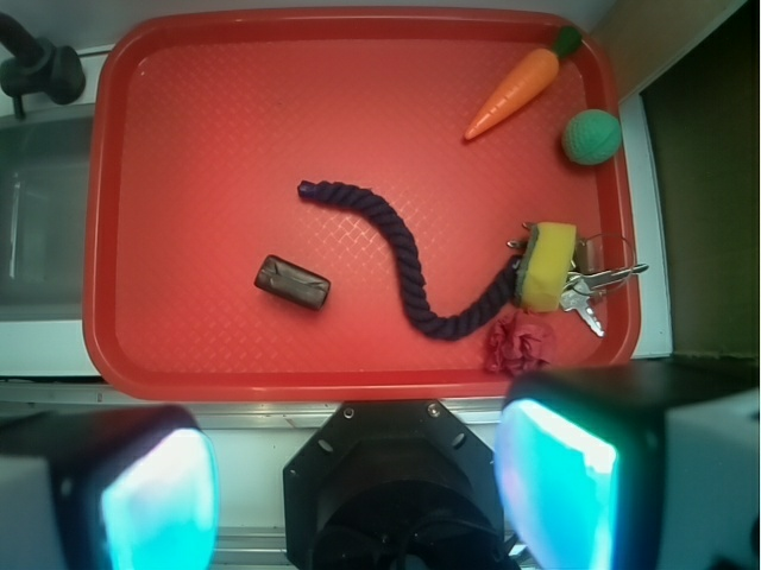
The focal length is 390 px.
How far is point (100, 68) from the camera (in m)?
0.316
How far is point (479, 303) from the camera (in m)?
0.297
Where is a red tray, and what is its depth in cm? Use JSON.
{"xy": [238, 95], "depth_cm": 31.0}
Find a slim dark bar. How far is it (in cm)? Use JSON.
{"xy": [293, 280], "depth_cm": 27.4}
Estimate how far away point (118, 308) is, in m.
0.297
